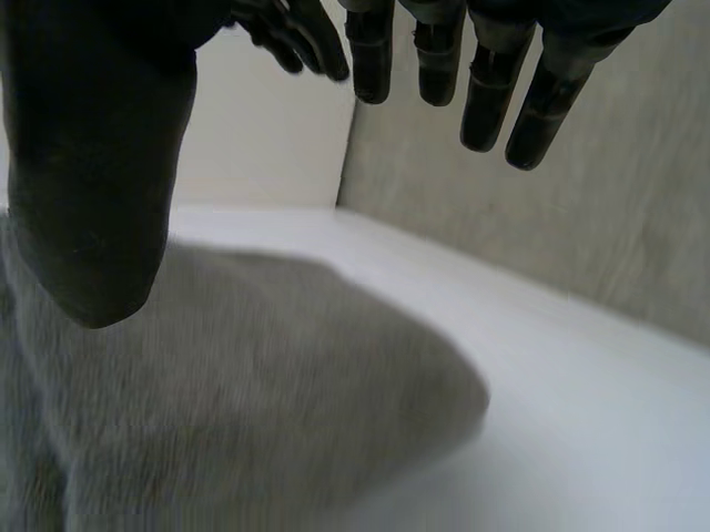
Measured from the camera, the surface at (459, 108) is 0.752 metres away.
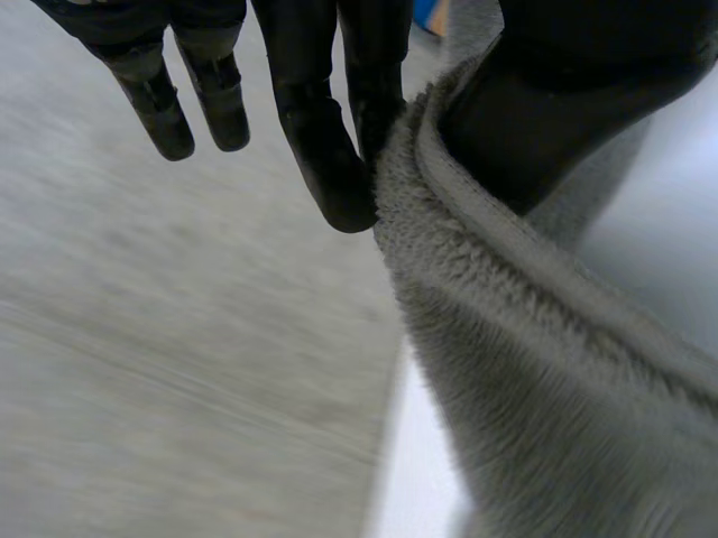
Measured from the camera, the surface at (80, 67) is 0.730 metres away.
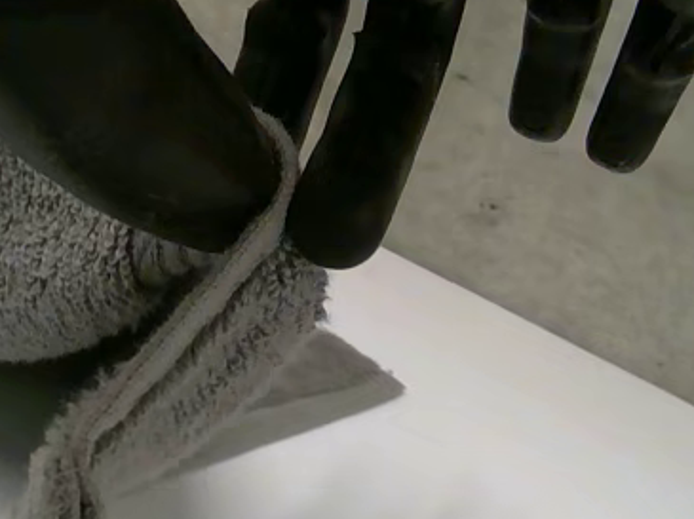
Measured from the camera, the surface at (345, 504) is 0.363 metres away.
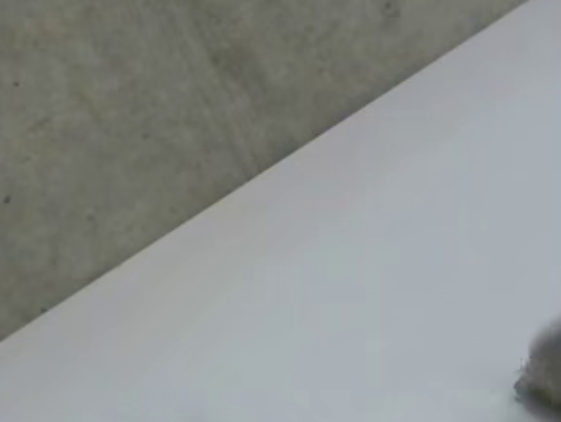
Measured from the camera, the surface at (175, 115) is 0.684 metres away.
